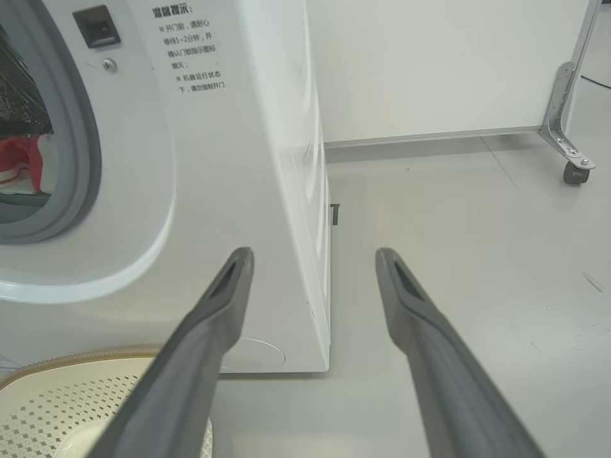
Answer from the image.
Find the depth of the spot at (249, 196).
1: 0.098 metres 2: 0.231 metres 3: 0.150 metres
2

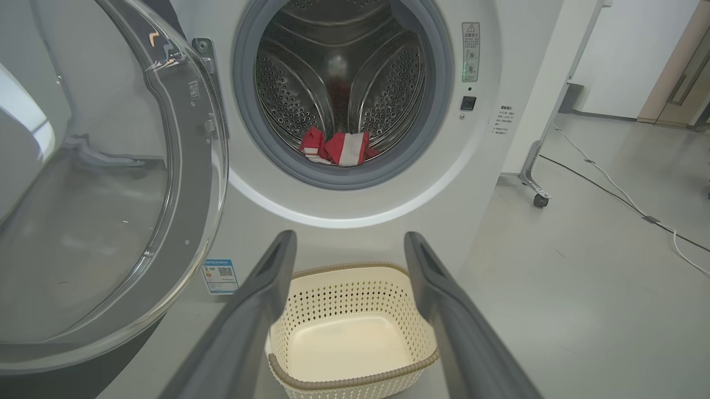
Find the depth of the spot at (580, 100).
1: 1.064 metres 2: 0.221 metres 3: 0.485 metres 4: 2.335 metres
4

